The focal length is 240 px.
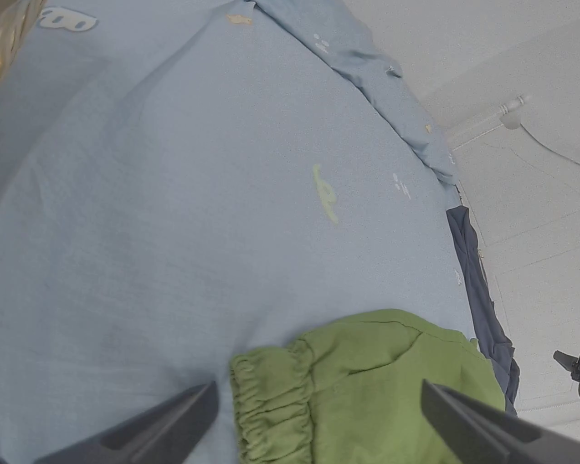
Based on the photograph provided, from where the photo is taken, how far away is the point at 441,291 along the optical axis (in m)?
0.28

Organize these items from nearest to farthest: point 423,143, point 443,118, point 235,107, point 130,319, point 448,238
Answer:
point 130,319
point 235,107
point 448,238
point 423,143
point 443,118

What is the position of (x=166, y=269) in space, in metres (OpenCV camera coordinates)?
(-0.047, 0.013, 0.084)

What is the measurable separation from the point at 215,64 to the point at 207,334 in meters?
0.18

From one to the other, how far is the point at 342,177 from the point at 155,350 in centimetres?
18.9

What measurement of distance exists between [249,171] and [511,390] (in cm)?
72.0

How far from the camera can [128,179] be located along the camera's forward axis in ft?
0.29

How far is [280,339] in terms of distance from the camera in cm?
10.1

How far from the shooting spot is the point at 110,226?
7.6cm

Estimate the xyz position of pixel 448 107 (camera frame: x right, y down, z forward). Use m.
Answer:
(0.935, -0.807, 1.202)

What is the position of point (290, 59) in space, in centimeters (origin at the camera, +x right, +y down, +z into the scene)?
(-0.4, -21.2, 26.3)

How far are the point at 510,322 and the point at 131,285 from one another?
105.4 cm

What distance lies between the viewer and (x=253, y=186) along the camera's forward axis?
0.433 ft

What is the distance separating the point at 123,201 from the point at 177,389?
0.07 meters

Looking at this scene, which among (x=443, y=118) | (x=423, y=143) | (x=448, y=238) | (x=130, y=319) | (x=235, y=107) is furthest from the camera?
(x=443, y=118)

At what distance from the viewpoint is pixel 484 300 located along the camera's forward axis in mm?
429

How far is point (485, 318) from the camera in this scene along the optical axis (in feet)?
1.38

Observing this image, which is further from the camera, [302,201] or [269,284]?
[302,201]

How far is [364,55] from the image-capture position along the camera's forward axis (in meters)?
0.41

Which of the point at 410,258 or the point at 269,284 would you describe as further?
the point at 410,258

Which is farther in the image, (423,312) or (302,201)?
(423,312)

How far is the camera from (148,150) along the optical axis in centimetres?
9.9

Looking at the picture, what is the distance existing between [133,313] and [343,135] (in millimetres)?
254
